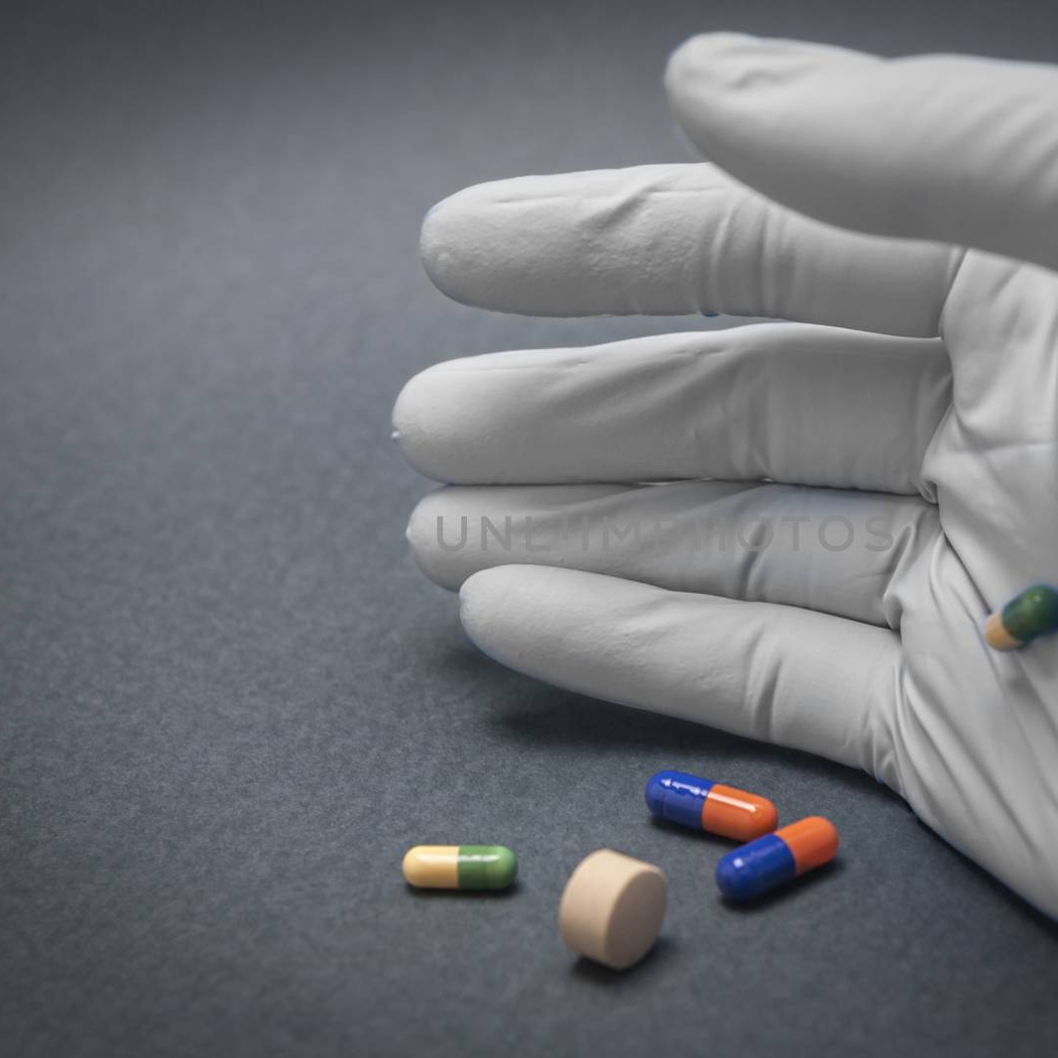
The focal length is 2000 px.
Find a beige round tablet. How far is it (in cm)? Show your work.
Pixel: (613, 907)
Edges: (598, 962), (627, 857)
Size in pixels = √((627 − 598)² + (962 − 857)²) = 109 px
Physical size ≈ 1.3 cm
Depth = focal length × physical size ÷ size in pixels = 2000 × 1.3 ÷ 109 = 23.9 cm
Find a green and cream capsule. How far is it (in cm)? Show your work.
Pixel: (460, 867)
Edges: (404, 867), (518, 867)
Size in pixels = 518 − 404 = 114 px
Physical size ≈ 1.4 cm
Depth = focal length × physical size ÷ size in pixels = 2000 × 1.4 ÷ 114 = 24.6 cm
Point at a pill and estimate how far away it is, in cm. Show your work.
Pixel: (709, 806)
Edges: (646, 788), (776, 824)
Size in pixels = √((776 − 646)² + (824 − 788)²) = 135 px
Physical size ≈ 1.7 cm
Depth = focal length × physical size ÷ size in pixels = 2000 × 1.7 ÷ 135 = 25.2 cm
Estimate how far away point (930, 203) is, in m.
0.230
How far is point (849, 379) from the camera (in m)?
0.278
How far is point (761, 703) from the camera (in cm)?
27.3
